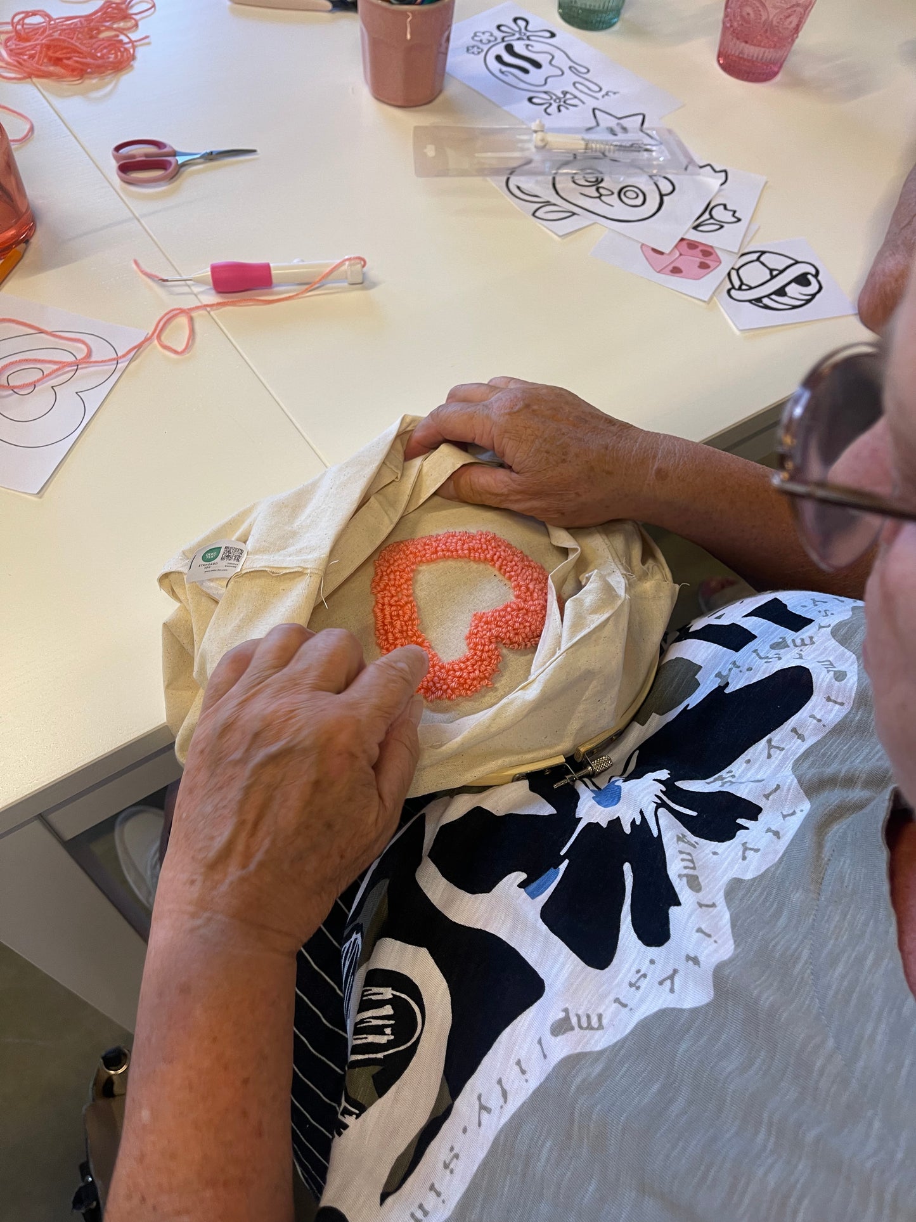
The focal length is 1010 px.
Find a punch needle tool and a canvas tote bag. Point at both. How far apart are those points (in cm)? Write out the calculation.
Punch needle tool: at (269, 274), depth ≈ 78.0 cm
Canvas tote bag: at (338, 578), depth ≈ 60.7 cm
Gap across the image ≈ 25.2 cm
Depth gap = 78.0 − 60.7 = 17.3 cm
Total distance = √(gap across the image² + depth gap²) = √(25.2² + 17.3²) = 30.6 cm
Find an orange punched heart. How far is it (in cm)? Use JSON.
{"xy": [482, 623], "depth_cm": 60.8}
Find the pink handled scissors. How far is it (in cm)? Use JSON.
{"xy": [160, 160], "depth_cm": 85.4}
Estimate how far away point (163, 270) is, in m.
0.790
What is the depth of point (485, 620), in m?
0.608
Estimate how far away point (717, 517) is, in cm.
68.1
